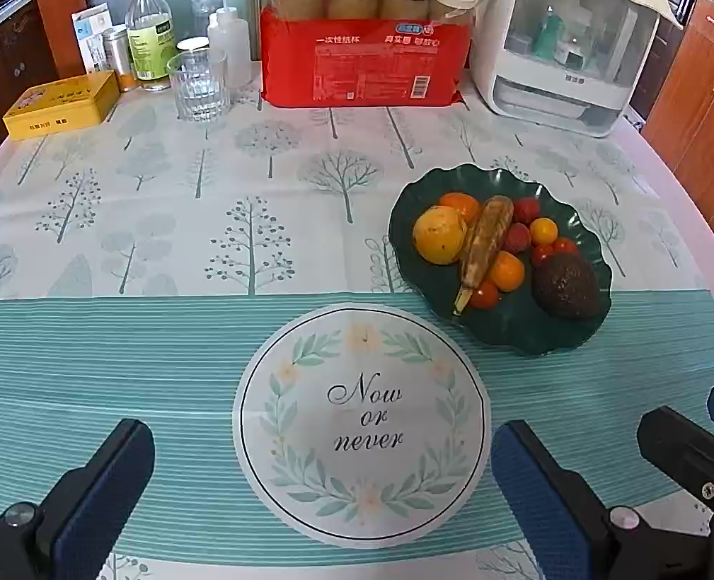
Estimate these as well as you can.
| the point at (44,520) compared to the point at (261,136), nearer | the point at (44,520) |
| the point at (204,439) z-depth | 30.2 centimeters |
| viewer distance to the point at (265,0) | 44.2 centimeters |
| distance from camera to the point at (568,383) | 36.0 centimeters |
